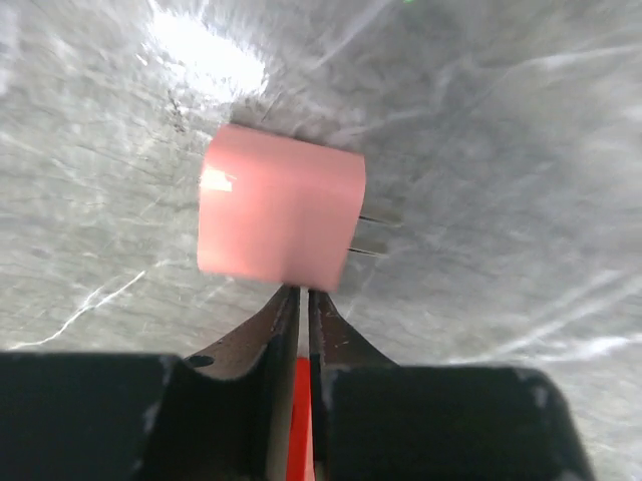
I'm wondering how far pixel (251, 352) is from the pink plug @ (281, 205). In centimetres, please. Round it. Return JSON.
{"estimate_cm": 4}

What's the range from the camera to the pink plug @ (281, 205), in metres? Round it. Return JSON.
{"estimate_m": 0.10}

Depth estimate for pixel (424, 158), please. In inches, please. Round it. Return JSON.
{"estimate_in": 5}

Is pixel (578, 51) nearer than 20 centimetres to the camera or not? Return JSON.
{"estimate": true}

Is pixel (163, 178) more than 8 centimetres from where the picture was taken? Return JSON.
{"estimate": true}

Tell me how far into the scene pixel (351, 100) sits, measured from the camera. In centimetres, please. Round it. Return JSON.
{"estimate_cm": 11}

